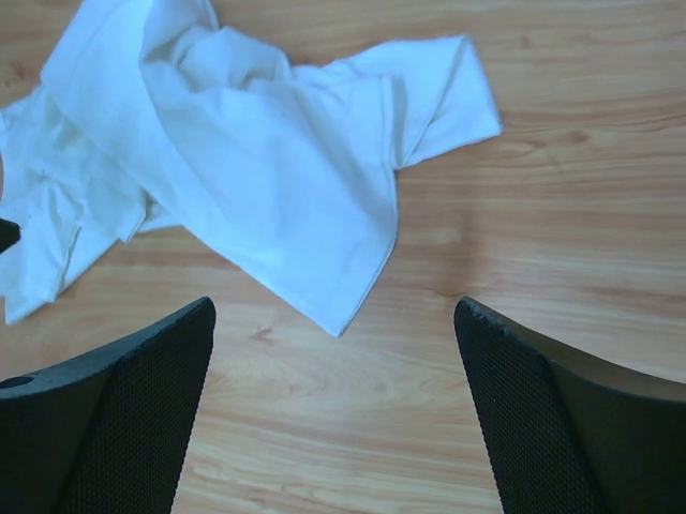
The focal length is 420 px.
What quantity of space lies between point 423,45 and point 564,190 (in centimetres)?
15.6

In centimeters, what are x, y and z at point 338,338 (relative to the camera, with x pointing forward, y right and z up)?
(34.1, 0.0, -6.9)

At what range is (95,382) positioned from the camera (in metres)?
0.08

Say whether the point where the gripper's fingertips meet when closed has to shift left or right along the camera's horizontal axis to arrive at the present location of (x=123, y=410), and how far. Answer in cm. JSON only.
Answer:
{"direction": "left", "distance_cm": 4.5}

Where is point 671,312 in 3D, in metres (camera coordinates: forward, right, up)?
(0.278, 0.226, -0.039)

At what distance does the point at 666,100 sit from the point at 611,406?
1.018ft

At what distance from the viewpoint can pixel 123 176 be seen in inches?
14.26

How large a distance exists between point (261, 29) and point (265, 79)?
0.05 m

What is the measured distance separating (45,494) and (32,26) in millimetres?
545

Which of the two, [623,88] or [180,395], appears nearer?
[180,395]

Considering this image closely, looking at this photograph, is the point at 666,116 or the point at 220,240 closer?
the point at 666,116

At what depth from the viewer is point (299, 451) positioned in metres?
0.35

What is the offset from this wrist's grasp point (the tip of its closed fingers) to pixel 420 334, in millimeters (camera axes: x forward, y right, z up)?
(174, 65, -42)

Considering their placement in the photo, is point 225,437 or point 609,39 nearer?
point 609,39

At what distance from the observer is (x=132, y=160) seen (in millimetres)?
359

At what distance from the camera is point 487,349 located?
123 millimetres

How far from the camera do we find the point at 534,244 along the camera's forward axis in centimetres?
30.3

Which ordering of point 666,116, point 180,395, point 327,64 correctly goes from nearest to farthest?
point 180,395 → point 666,116 → point 327,64

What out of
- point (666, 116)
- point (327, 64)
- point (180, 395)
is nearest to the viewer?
point (180, 395)

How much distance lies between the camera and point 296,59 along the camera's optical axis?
357 mm

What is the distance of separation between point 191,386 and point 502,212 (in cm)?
25.8

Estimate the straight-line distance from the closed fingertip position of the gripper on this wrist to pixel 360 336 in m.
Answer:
0.19

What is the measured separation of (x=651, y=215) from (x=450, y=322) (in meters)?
0.16

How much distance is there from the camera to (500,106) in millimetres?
312

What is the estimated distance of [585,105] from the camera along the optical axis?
0.30 m

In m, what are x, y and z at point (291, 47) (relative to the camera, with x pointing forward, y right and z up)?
(0.359, -0.041, 0.181)

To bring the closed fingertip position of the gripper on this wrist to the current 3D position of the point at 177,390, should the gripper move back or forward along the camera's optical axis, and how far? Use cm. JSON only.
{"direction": "back", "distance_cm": 3.2}
